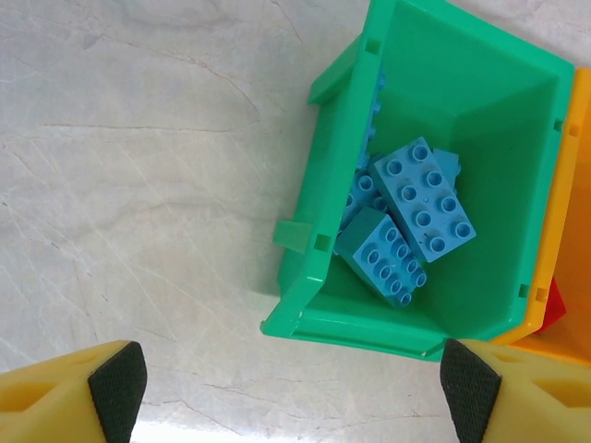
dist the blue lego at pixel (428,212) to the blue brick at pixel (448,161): 46 mm.
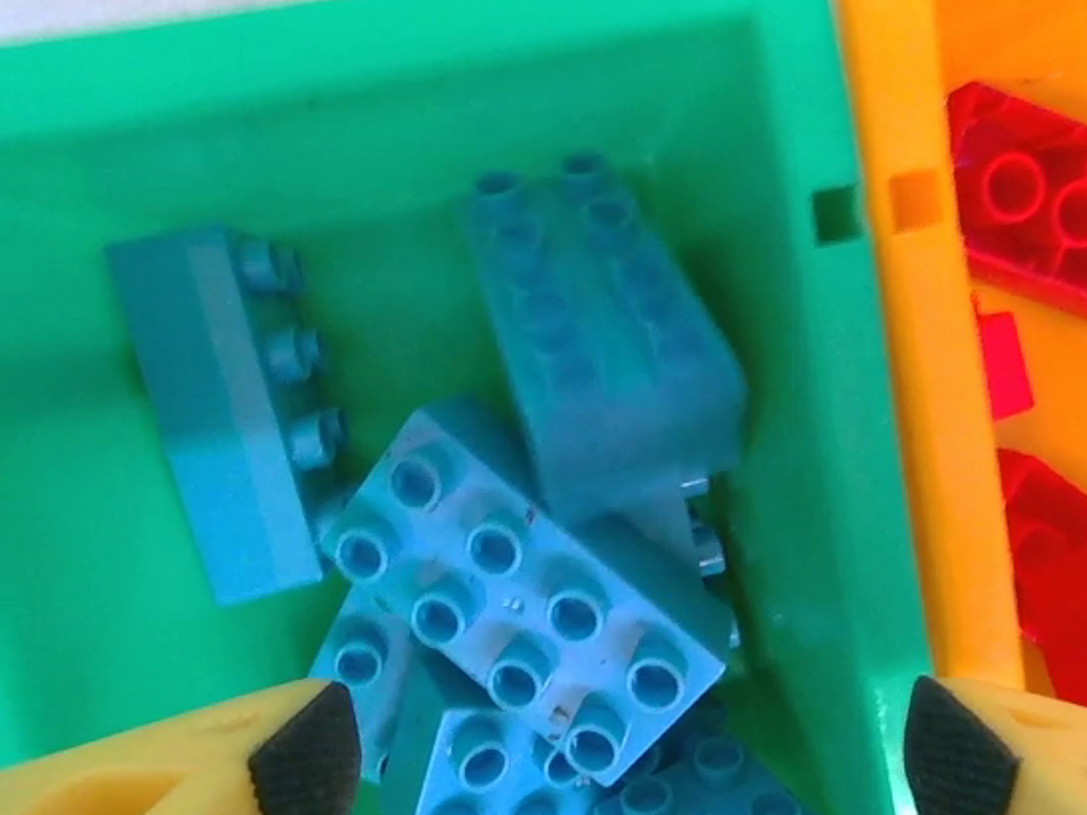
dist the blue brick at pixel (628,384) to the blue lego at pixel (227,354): 69 mm.
